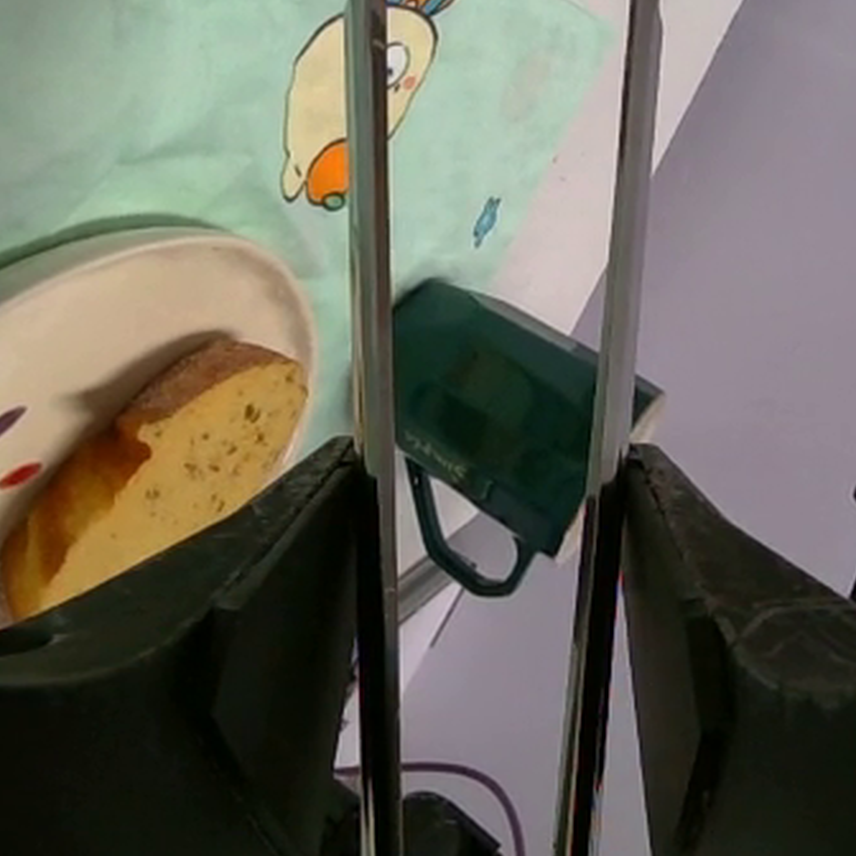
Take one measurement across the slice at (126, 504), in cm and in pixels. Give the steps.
Physical size ≈ 9.5 cm
Edges: (9, 605), (293, 362)
Size in pixels = √((293 − 9)² + (605 − 362)²) = 374 px
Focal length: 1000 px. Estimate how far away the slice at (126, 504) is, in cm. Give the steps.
Depth = focal length × physical size ÷ size in pixels = 1000 × 9.5 ÷ 374 = 25.4 cm
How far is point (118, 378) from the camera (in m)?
0.260
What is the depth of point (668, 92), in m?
0.619
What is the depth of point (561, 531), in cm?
38.3
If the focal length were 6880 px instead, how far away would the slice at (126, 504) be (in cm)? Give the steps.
Depth = focal length × physical size ÷ size in pixels = 6880 × 9.5 ÷ 374 = 174.8 cm
